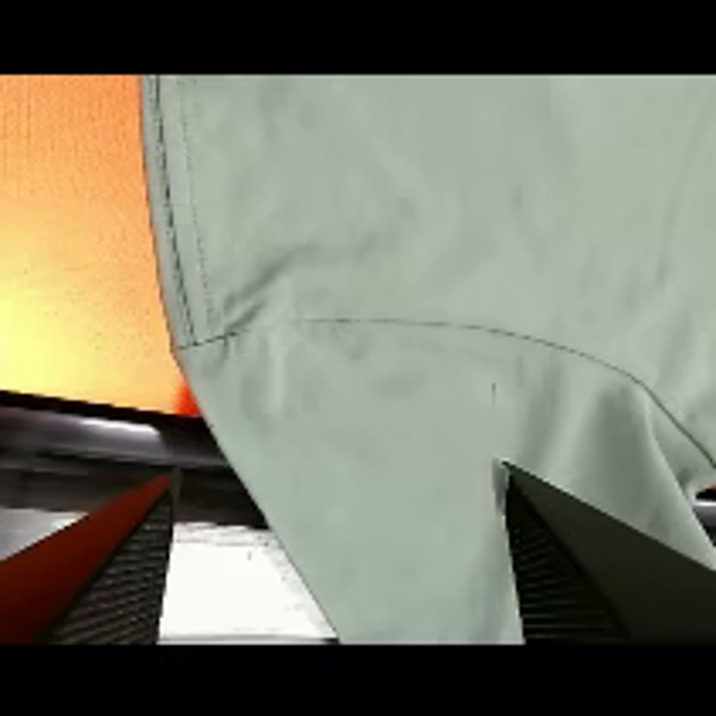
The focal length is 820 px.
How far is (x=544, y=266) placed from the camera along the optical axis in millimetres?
278

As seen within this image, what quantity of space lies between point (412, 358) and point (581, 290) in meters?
0.07

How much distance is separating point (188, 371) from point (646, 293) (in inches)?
6.70

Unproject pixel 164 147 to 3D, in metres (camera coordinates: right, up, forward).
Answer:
(-0.053, 0.057, 0.221)

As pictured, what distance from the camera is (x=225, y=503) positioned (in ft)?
0.83

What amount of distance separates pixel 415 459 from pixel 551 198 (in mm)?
98

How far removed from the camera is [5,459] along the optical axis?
0.743ft

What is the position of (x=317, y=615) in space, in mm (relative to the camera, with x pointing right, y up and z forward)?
(-13, -86, 268)

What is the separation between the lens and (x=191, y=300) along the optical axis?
0.748ft

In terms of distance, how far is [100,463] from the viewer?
0.775 ft

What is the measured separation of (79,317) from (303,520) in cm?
9.2

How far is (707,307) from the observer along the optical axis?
1.028 ft

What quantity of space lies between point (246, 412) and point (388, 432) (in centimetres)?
5.0

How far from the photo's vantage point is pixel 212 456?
0.817ft

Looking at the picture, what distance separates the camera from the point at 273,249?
236 mm

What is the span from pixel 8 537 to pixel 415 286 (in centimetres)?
14.1

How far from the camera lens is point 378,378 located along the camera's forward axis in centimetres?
25.8

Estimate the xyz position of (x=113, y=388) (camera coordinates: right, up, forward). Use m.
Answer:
(-0.070, -0.009, 0.233)
